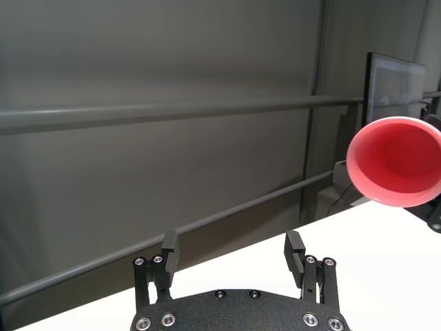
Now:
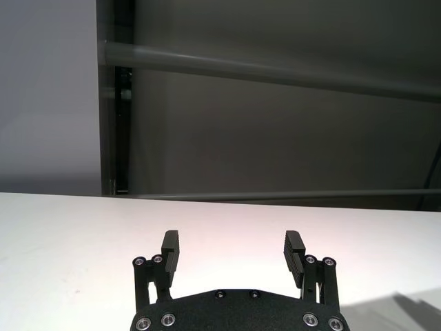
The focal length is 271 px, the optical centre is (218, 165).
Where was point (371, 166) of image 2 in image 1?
[260, 169]
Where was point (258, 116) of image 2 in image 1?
[143, 150]
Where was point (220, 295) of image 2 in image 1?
on the gripper
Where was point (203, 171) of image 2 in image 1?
[94, 224]
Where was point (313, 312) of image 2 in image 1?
on the gripper
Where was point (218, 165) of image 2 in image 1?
[110, 212]
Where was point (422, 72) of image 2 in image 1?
[281, 80]
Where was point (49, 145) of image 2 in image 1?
out of view
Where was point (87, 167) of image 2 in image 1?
out of view
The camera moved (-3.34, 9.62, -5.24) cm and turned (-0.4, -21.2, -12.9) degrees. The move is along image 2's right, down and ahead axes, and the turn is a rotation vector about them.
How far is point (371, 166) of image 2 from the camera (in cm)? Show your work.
Match in image 1: (260, 169)
Lens distortion: small
Corrected for the turn = (260, 169) rotated by (0.4, 21.2, 12.9) degrees = (371, 191)
Parallax in y = 191 - 166 = 25 px
Pixels from centre = 191 - 165 = 26 px
Depth = (focal length * move down - pixels from centre * move ahead) / parallax = (271 * 9.62 - 26 * (-5.24)) / 25 = (2607.02 - (-136.24)) / 25 = 2743.26 / 25 = 109.7 cm
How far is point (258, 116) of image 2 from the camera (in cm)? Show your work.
Match in image 1: (143, 150)
Lens distortion: small
Corrected for the turn = (143, 150) rotated by (0.4, 21.2, 12.9) degrees = (250, 144)
Parallax in y = 144 - 116 = 28 px
Pixels from centre = 144 - 165 = -21 px
Depth = (focal length * move down - pixels from centre * move ahead) / parallax = (271 * 9.62 - (-21) * (-5.24)) / 28 = (2607.02 - 110.04) / 28 = 2496.98 / 28 = 89.2 cm
